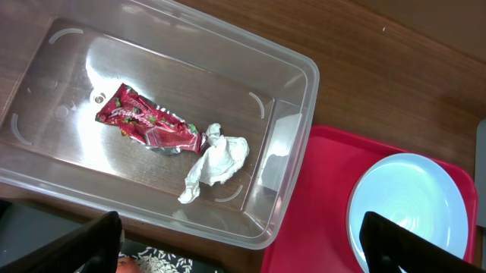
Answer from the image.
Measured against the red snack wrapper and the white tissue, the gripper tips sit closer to the white tissue.
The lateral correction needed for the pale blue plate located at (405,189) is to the right.
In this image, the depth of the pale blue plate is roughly 349 mm.
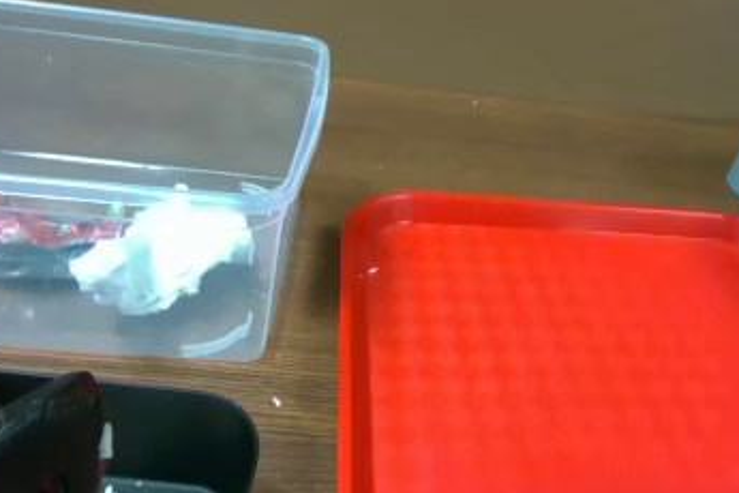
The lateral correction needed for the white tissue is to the left.
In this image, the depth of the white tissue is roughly 273 mm.
